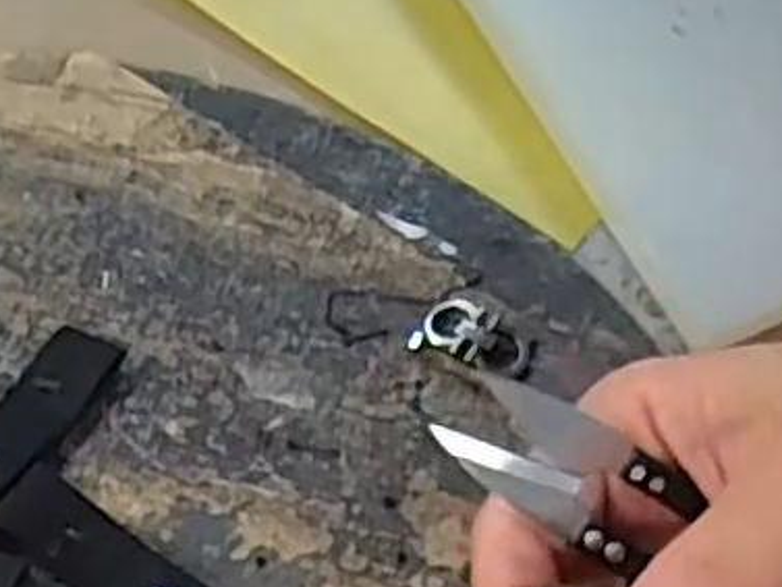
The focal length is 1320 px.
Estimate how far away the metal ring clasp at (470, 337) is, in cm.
36.6
